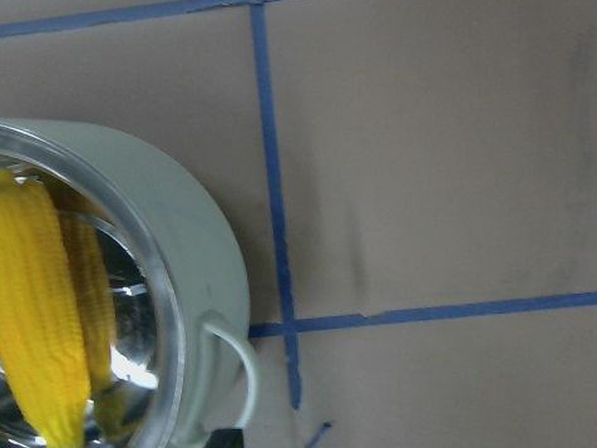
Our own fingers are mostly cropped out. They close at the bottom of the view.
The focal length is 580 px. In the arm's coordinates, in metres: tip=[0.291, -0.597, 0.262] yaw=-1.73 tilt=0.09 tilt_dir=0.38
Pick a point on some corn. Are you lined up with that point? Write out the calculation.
Corn: pixel (19, 257)
Spot straight below the gripper: (411, 298)
Offset right in the picture ≈ -0.211 m
Offset up in the picture ≈ 0.043 m
Picture right, in the arm's axes = (cos(yaw), sin(yaw)) = (cos(-1.73), sin(-1.73)) = (-0.159, -0.987)
Picture up, in the arm's axes = (-sin(yaw), cos(yaw)) = (0.987, -0.159)
Move = offset right × picture right + offset up × picture up = -0.211 × (-0.159, -0.987) + 0.043 × (0.987, -0.159) = (0.076, 0.201) m
Target = tip + move = (0.291, -0.597) + (0.076, 0.201) = (0.367, -0.396) m
Length of the move = √(0.076² + 0.201²) = 0.215 m
Lined up (within 0.02 m)? 0.215 ≥ 0.02, so no
